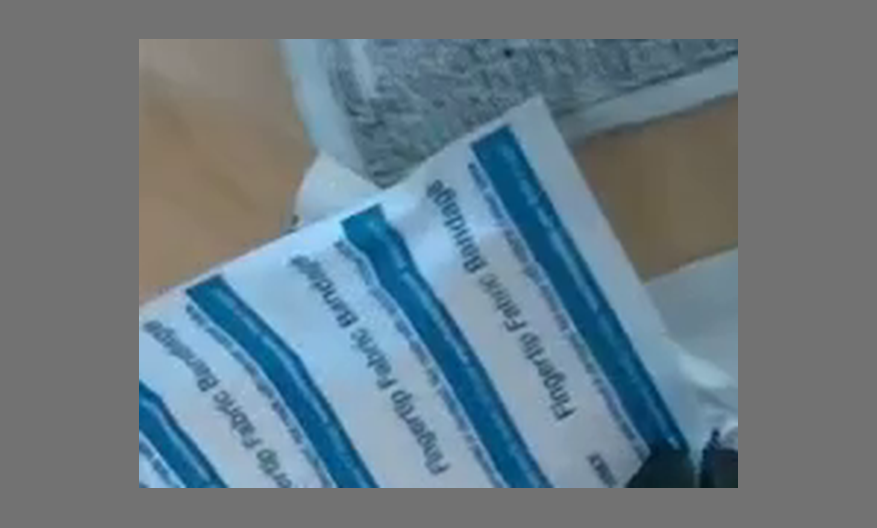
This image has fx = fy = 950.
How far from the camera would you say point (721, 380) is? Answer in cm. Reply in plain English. About 9.7 cm.
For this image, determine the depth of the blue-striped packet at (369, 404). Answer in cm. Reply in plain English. Close to 11.3 cm.
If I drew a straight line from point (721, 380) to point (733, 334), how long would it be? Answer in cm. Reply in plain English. Estimated: 0.5 cm.
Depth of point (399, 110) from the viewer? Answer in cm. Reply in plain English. Somewhere near 10.3 cm.
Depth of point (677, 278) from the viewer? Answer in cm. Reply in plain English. Its depth is about 9.7 cm.
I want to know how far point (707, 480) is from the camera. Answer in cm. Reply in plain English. 9.3 cm.
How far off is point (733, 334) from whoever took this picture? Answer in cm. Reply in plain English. Point (733, 334) sits about 9.5 cm away.
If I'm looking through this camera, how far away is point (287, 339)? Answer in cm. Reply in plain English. Approximately 11.4 cm.
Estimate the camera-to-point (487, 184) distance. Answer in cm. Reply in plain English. I'd say 9.9 cm.
